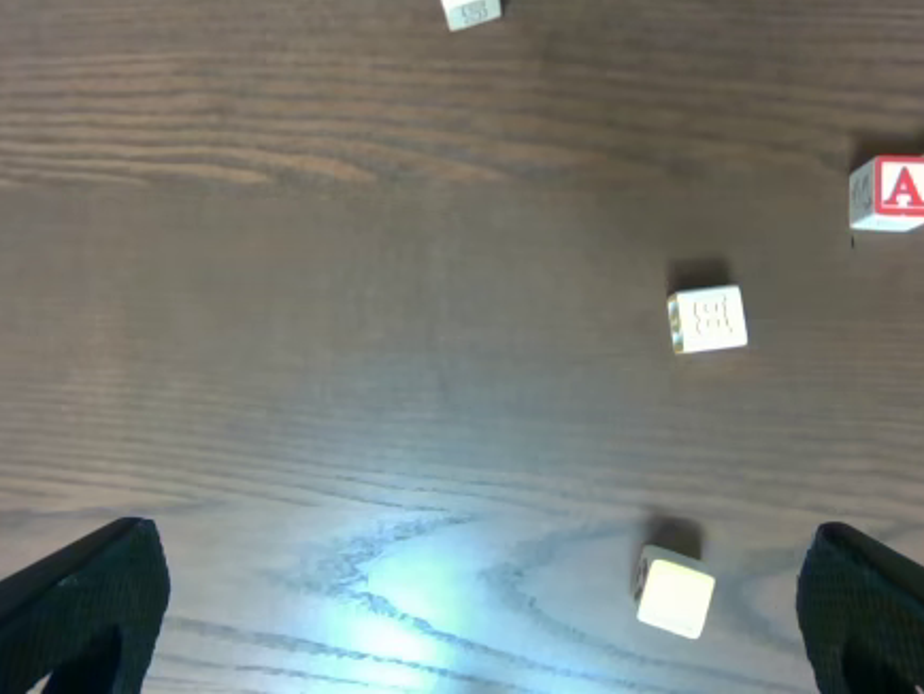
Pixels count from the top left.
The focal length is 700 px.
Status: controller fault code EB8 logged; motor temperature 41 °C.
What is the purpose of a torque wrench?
A torque wrench is used to tighten fasteners to a specified torque.

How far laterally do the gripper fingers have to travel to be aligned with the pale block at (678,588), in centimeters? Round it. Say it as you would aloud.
ten centimetres to the right

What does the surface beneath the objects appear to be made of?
Dark-stained wood or a wood-grain laminate

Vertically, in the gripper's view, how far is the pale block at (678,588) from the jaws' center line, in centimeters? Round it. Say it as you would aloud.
nineteen centimetres down

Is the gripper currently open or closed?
The gripper is open, with its two fingers spread well apart.

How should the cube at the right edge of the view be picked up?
Gently, by two opposite sides

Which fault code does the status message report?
The reported fault code is EB8.

